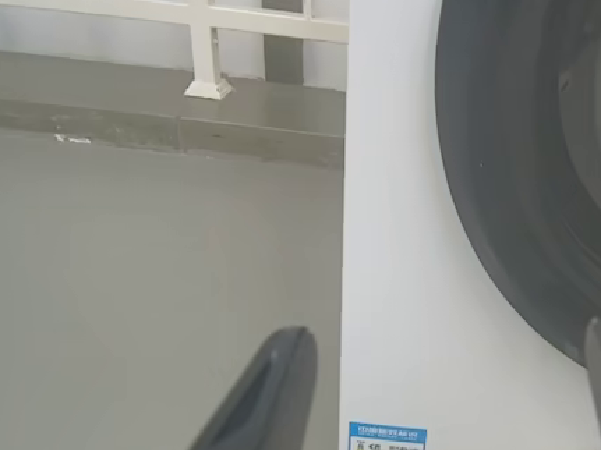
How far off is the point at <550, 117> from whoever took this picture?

15.5 in

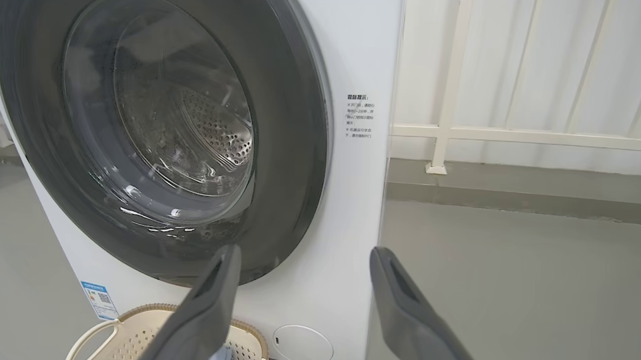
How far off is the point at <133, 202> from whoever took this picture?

18.9 in

